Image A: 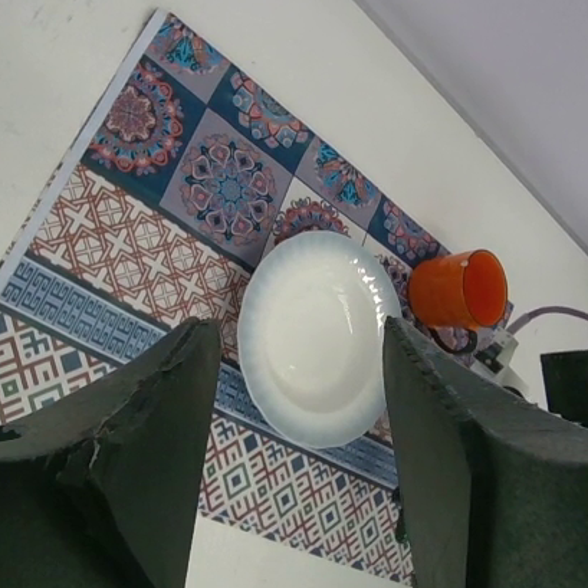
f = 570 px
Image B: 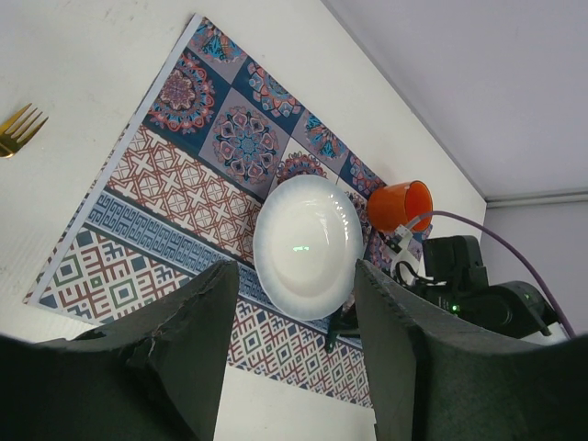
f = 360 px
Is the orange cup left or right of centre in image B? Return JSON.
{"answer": "right"}

